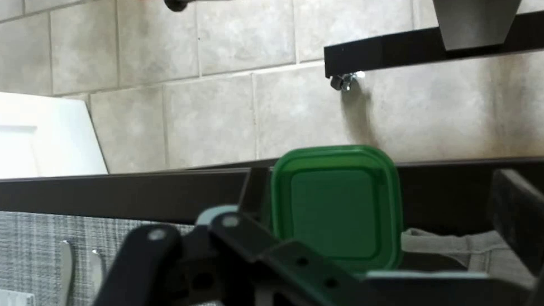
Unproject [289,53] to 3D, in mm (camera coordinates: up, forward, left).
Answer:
(264, 1073, -46)

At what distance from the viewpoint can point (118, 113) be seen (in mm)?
1349

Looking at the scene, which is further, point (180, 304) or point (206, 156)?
point (206, 156)

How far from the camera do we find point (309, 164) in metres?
0.28

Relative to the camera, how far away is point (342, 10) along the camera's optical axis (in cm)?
100.2

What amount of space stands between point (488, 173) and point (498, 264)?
5.2 centimetres

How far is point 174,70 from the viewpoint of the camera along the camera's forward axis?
1243 mm

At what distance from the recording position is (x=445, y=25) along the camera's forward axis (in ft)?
1.84

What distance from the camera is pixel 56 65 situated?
146.3 centimetres

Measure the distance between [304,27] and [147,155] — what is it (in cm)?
63.2

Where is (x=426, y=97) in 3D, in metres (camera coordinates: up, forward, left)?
(0.129, 0.925, -0.360)

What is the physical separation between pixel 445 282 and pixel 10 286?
0.45 meters

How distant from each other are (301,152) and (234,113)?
0.89 meters

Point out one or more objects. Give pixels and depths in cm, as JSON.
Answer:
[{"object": "lid", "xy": [335, 208], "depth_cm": 27.0}]

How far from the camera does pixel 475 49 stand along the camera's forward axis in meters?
0.72

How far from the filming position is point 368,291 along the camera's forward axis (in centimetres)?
7.8

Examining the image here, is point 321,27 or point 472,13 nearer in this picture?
point 472,13

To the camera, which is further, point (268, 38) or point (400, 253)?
point (268, 38)
